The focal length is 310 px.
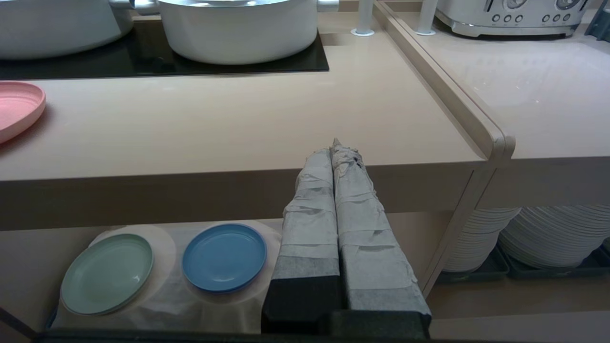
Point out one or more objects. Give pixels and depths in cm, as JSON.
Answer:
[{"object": "mint-green plate", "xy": [106, 274], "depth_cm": 70.4}, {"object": "blue plate", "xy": [224, 257], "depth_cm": 73.2}]

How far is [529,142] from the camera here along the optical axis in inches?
15.80

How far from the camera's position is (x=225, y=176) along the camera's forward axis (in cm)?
36.1

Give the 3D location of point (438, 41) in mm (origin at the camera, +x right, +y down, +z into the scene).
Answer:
(295, -293, 685)

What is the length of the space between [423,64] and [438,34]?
0.25 meters

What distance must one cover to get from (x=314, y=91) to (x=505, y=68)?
0.38 meters

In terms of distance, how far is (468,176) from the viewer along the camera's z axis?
0.39m

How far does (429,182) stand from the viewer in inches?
15.36

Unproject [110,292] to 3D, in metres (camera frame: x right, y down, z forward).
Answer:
(-0.432, 0.264, 0.672)

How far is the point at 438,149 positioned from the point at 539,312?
61.2cm

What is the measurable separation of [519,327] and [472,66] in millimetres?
634

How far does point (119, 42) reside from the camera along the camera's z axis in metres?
0.67

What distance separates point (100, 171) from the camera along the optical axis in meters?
0.36

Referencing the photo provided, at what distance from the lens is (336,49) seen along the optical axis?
645 millimetres

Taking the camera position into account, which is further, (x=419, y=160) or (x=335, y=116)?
(x=335, y=116)

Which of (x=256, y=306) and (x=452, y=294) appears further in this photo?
(x=452, y=294)

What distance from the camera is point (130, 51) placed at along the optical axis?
2.084 feet

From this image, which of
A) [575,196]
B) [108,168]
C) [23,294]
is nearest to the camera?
[108,168]
